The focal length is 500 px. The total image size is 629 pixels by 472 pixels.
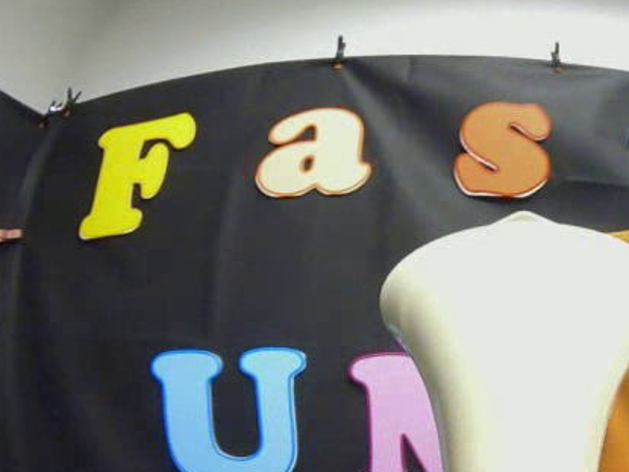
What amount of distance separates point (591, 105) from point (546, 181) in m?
0.26

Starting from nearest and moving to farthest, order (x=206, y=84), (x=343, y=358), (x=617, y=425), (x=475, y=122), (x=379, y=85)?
(x=617, y=425) < (x=343, y=358) < (x=475, y=122) < (x=379, y=85) < (x=206, y=84)

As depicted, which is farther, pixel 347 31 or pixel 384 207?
pixel 347 31

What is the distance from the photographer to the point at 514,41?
3.503 feet

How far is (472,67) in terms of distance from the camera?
1.03 meters

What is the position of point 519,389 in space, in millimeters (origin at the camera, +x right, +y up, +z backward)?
(46, -40, -102)

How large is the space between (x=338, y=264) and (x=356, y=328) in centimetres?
14.3

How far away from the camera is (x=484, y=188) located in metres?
0.94

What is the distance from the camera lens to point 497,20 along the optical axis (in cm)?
110.6

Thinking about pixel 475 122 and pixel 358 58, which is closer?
pixel 475 122

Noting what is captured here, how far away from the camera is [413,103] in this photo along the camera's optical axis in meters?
1.03

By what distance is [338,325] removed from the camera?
92.6 cm

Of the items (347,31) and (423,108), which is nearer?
(423,108)

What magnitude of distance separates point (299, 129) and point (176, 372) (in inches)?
24.07

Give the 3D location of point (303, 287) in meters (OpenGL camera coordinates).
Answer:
(-0.020, -0.111, -0.961)

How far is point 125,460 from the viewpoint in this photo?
3.112 feet

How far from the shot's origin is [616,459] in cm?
28.4

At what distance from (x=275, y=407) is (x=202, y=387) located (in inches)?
6.37

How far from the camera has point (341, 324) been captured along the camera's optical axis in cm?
92.6

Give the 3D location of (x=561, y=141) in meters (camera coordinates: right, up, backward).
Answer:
(0.487, 0.247, -0.938)

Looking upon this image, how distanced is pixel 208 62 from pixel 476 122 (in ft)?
2.34

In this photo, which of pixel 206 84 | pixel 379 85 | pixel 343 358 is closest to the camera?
pixel 343 358

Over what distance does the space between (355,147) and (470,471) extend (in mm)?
965
